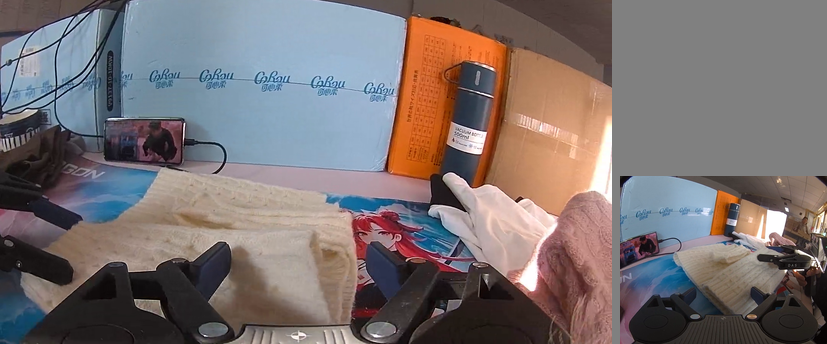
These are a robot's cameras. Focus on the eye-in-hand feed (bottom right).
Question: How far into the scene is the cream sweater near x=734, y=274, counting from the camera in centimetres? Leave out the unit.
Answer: 17

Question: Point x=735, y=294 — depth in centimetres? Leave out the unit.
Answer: 14

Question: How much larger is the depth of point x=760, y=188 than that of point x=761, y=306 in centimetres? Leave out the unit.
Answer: 293

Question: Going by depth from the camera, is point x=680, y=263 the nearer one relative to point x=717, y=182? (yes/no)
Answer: Yes.

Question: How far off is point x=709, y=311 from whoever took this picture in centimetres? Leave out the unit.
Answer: 14

